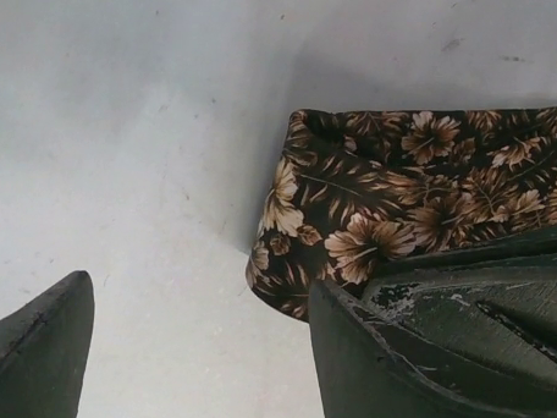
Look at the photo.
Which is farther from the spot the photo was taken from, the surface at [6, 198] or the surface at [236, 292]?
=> The surface at [236, 292].
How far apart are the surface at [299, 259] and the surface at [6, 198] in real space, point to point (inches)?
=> Roughly 4.0in.
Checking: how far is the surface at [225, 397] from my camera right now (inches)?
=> Roughly 9.2in.
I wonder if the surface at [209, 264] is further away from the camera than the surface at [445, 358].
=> Yes.
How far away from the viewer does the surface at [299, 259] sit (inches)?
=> Roughly 7.2in.
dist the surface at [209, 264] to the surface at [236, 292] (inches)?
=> Roughly 0.7in.
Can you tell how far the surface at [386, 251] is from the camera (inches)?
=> Roughly 7.1in.
